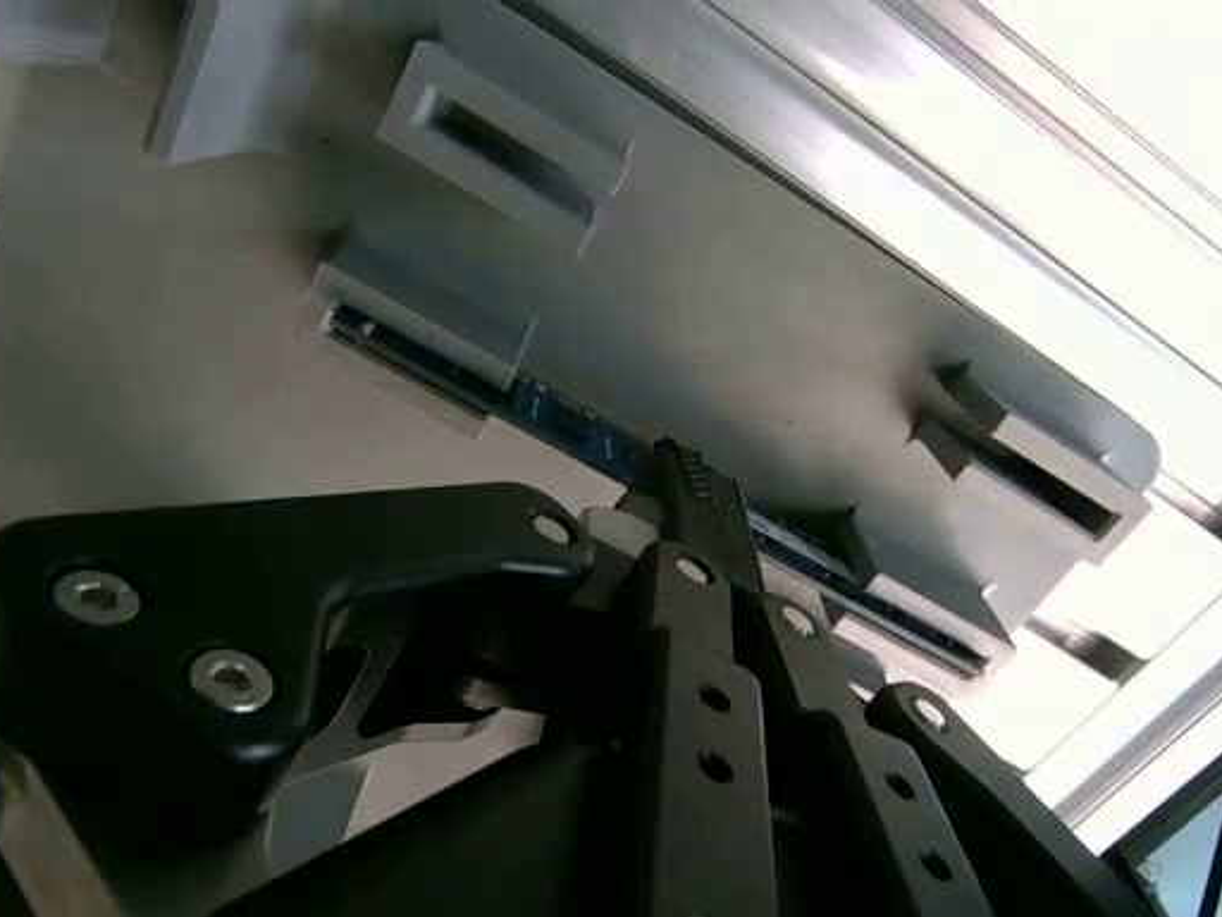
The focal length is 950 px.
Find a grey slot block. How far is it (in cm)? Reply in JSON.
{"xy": [454, 120], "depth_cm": 14.3}
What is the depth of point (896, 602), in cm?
17.8
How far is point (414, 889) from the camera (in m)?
0.069
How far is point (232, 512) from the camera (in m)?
0.094
